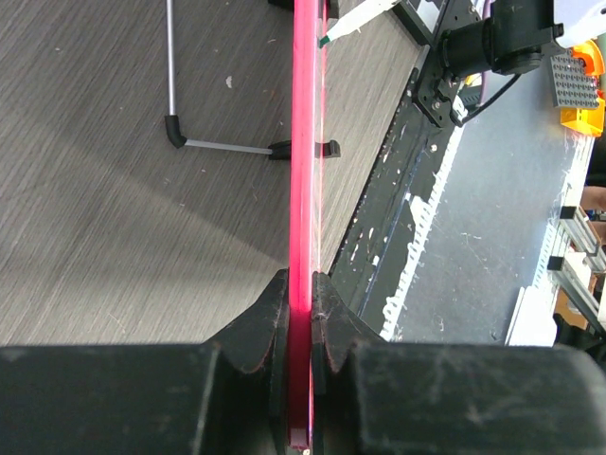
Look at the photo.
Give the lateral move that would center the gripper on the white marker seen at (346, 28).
Right by 0.9 inches

